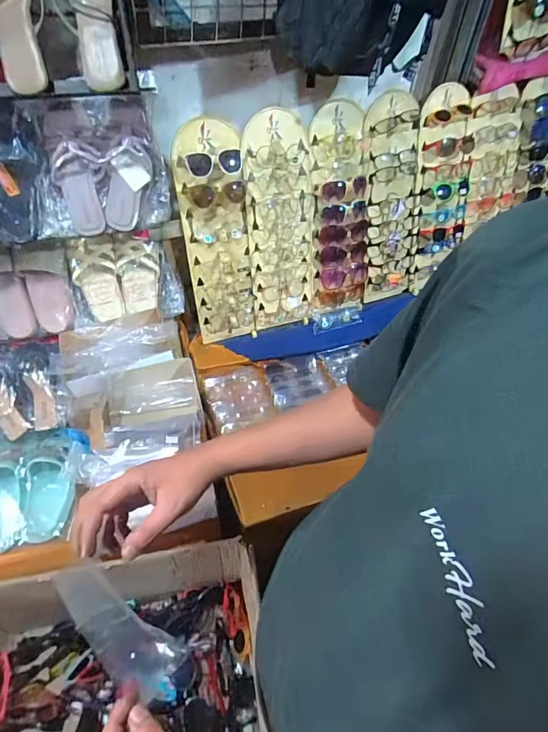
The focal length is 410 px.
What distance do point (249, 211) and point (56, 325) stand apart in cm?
53.3

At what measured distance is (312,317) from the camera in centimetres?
120.6

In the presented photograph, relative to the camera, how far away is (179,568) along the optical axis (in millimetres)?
803

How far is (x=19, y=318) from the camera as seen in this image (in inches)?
37.56

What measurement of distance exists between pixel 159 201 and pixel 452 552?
2.710ft

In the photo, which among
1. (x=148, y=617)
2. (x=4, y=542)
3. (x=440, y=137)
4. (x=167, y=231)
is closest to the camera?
(x=4, y=542)

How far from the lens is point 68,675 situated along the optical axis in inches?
31.28

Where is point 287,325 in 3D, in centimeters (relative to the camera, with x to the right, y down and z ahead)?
(3.9, -11.7, 119.7)

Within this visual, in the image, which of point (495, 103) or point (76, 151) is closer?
point (76, 151)

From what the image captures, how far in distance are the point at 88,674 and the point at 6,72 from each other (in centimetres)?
105.3

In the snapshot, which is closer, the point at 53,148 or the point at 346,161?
the point at 53,148

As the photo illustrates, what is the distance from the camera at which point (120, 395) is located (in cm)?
87.6

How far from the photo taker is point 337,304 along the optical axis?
1.21 metres

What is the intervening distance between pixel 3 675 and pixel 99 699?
19.7cm

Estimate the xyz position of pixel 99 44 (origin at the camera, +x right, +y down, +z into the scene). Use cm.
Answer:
(-27.5, -50.5, 65.2)

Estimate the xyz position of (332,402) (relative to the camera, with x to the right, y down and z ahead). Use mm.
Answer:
(73, 45, 515)

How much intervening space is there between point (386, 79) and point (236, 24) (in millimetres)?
374

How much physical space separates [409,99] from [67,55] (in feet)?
2.55

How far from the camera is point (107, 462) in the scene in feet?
2.46

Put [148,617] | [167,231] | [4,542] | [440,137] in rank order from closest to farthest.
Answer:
[4,542] → [148,617] → [167,231] → [440,137]

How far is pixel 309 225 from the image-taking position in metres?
1.06

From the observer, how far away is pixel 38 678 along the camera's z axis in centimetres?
79.3

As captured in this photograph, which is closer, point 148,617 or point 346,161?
point 148,617
